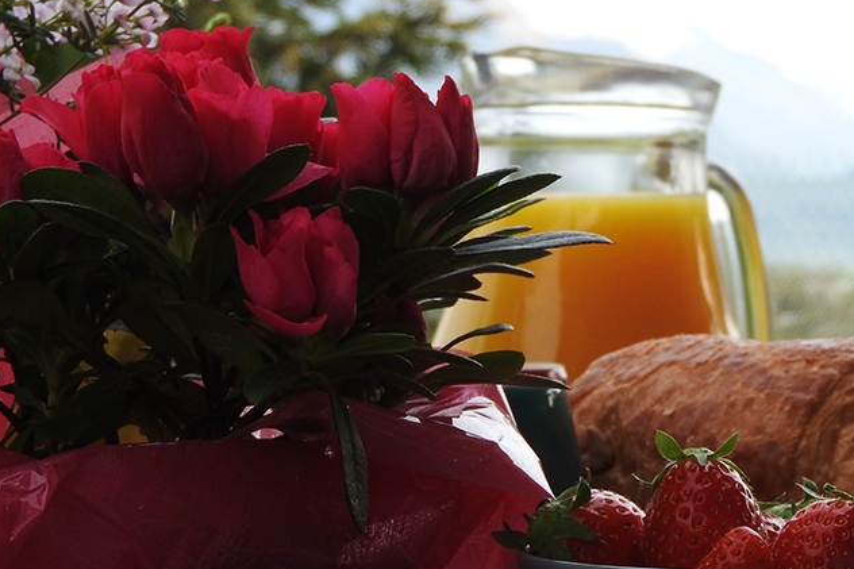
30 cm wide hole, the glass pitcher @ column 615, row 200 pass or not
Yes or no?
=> yes
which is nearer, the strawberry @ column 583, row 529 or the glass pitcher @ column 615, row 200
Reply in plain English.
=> Between the strawberry @ column 583, row 529 and the glass pitcher @ column 615, row 200, the one that comes first in depth is the strawberry.
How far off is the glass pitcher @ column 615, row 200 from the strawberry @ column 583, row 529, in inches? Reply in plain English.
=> Taking depth into account, the strawberry @ column 583, row 529 and the glass pitcher @ column 615, row 200 are 16.0 in apart.
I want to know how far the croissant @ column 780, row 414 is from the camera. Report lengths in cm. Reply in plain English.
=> In this image, the depth of the croissant @ column 780, row 414 is roughly 74.1 cm.
